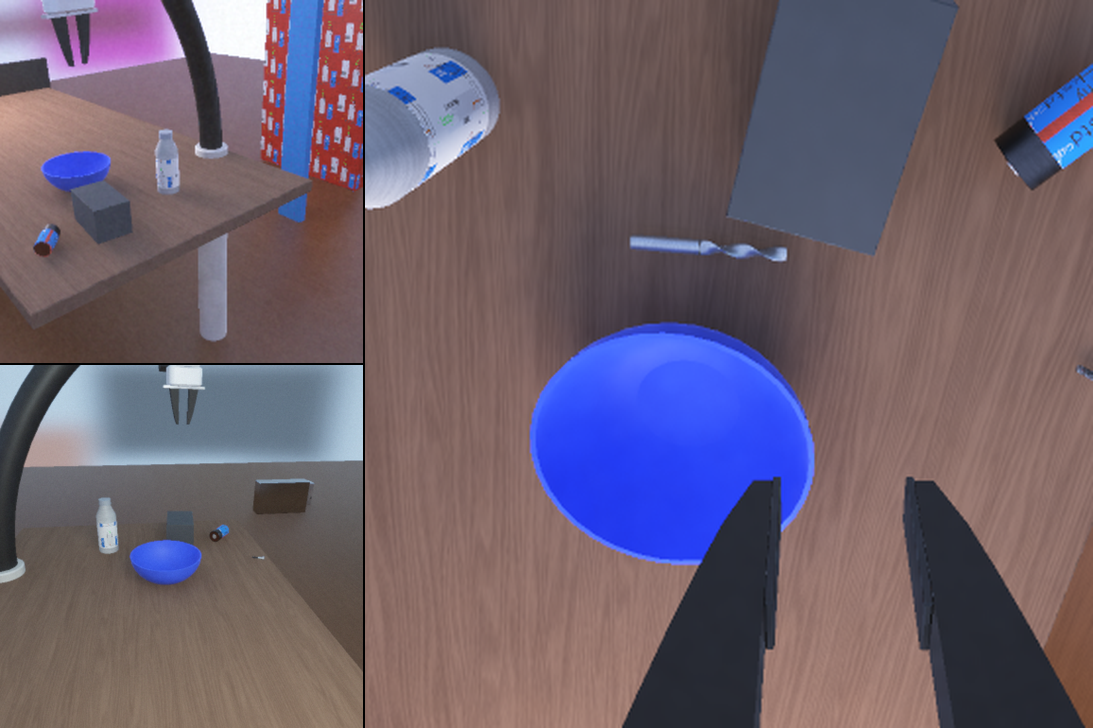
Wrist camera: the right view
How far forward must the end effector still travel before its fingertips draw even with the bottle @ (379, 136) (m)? 0.213m
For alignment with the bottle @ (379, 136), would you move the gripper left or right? left
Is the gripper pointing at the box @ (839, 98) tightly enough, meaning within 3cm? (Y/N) Y
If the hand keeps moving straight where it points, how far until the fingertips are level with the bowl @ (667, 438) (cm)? 31.4cm
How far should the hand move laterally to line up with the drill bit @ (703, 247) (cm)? left by 6.8cm
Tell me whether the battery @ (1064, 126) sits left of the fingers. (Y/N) N
